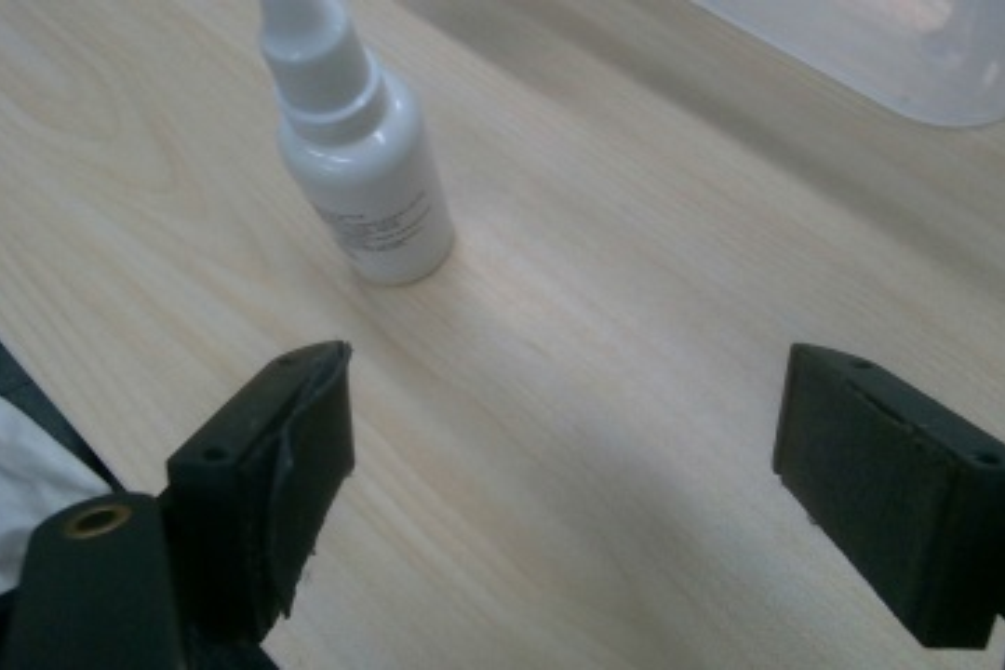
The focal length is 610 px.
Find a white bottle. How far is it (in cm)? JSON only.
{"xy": [353, 146], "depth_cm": 11.5}
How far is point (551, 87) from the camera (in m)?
0.183
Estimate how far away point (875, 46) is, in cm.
18.1
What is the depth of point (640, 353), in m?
0.153
